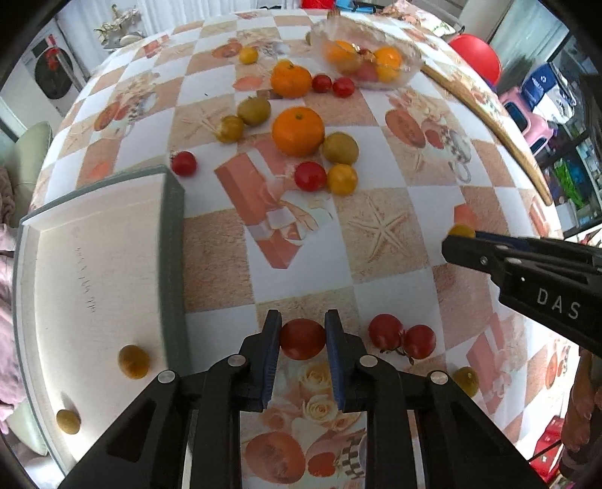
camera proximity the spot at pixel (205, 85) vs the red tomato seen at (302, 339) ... the red tomato seen at (302, 339)
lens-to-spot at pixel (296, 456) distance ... 116 mm
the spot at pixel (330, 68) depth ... 180 mm
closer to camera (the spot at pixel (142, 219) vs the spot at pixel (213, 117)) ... the spot at pixel (142, 219)
